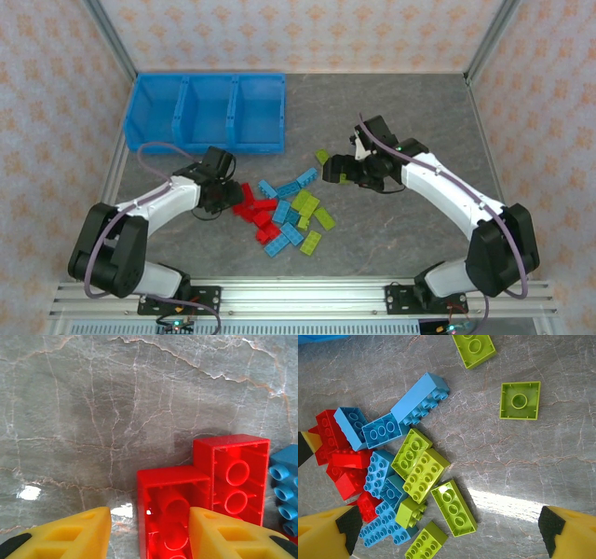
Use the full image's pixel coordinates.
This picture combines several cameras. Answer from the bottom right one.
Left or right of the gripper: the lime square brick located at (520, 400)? Right for the lime square brick located at (520, 400).
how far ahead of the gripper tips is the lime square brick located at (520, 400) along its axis About 10.0 centimeters along the axis.
